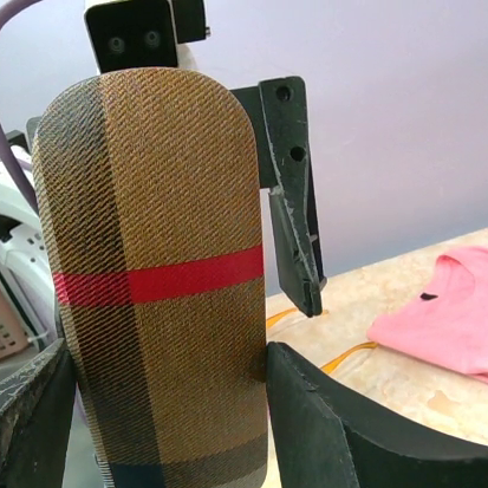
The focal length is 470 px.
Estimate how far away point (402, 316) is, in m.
0.623
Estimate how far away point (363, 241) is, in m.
0.833
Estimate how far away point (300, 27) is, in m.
0.670
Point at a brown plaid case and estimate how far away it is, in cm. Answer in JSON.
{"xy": [147, 170], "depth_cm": 11.6}
